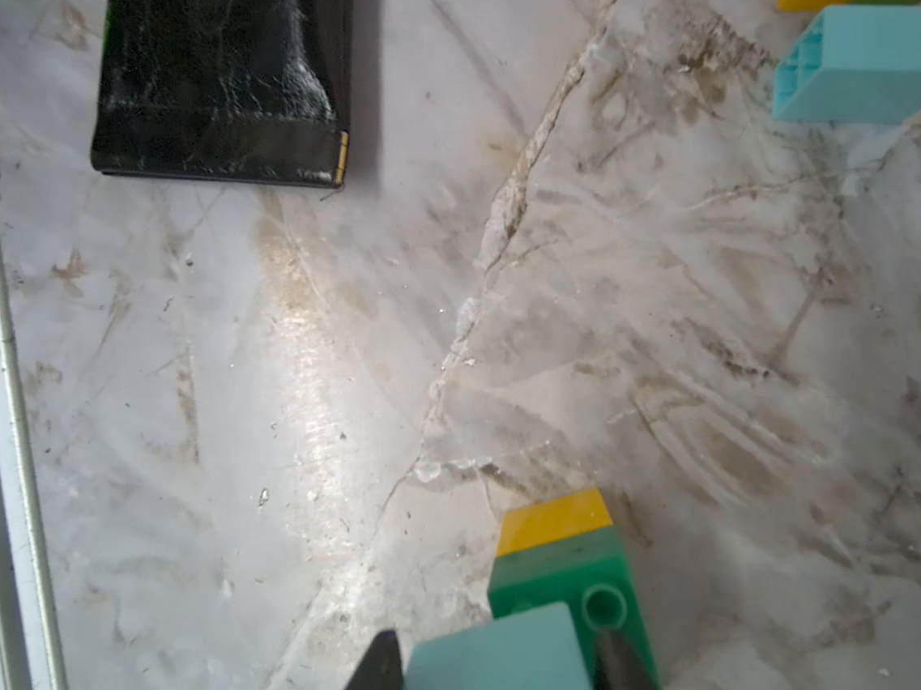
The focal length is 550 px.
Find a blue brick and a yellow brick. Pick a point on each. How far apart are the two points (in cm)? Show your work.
Blue brick: pixel (877, 61), depth ~ 13.8 cm
Yellow brick: pixel (569, 517), depth ~ 15.4 cm
Difference across the image ~ 13.5 cm
Depth difference = 15.4 - 13.8 = 1.6 cm
Total distance = sqrt(difference across the image**2 + depth difference**2) = sqrt(13.5**2 + 1.6**2) = 13.6 cm
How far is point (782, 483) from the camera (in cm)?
16.9
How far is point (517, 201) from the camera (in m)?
0.175
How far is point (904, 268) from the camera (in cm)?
16.7
